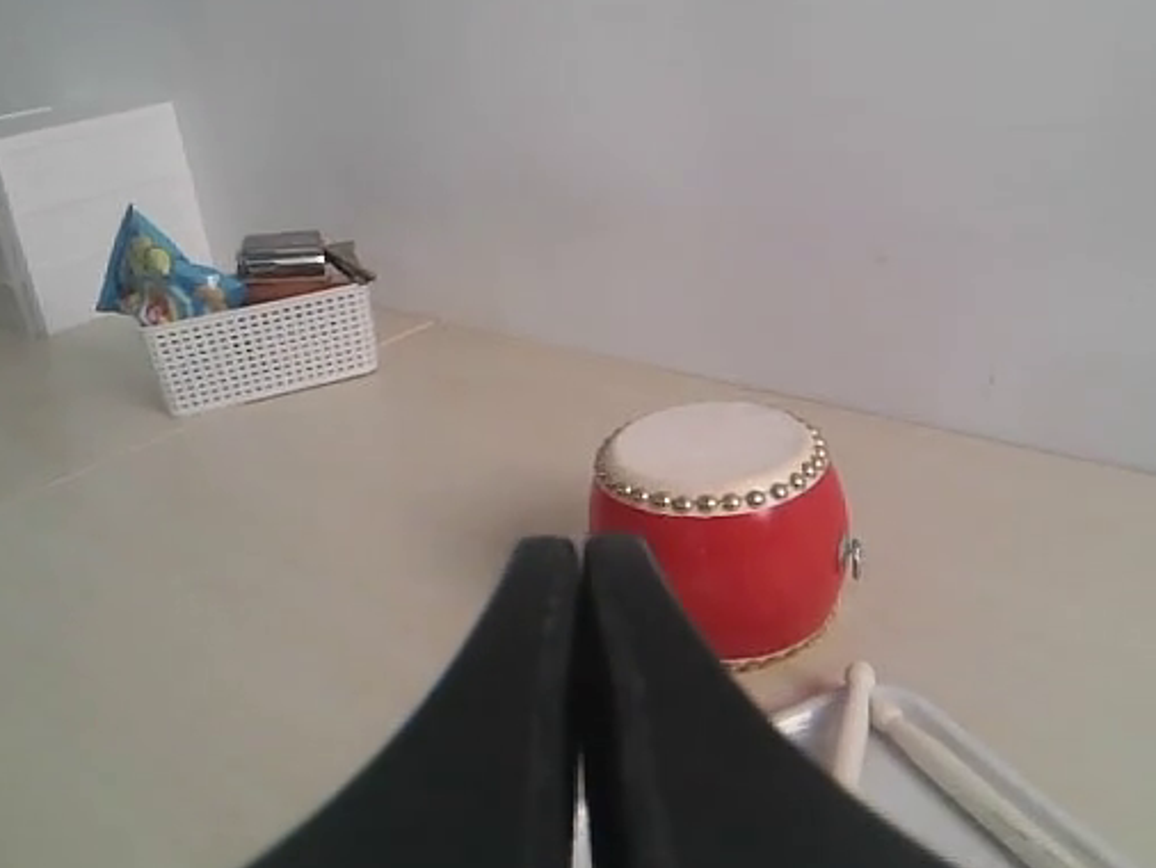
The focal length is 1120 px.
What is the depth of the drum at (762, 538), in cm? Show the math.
True size: about 14.4 cm
Opposite edges: (641, 419), (835, 609)
Size in pixels = sqrt((835 - 641)^2 + (609 - 419)^2) = 272 px
Depth = focal length * true size / size in pixels = 1120 * 14.4 / 272 = 59.3 cm
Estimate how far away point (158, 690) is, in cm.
64.1
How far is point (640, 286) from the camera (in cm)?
98.5
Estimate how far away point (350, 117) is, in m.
1.204
